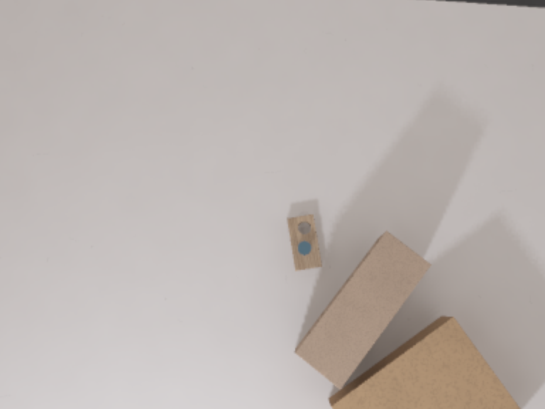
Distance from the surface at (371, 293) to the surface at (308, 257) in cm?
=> ~14 centimetres.
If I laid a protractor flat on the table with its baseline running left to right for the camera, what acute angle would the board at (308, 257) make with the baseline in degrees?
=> ~81 deg.
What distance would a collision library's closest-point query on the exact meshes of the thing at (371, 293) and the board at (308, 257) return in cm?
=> ~4 centimetres.
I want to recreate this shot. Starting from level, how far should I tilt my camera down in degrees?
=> ~81 deg.
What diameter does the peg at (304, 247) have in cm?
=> ~2 centimetres.
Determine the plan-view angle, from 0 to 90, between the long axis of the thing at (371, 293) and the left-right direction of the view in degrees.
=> ~52 deg.
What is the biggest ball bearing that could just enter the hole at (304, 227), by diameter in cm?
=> ~2 centimetres.
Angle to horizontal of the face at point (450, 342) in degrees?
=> ~0 deg.
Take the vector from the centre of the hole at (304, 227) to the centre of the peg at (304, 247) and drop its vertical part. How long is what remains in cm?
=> ~3 centimetres.
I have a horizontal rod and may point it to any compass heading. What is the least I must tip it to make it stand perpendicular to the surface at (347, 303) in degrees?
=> ~90 deg.
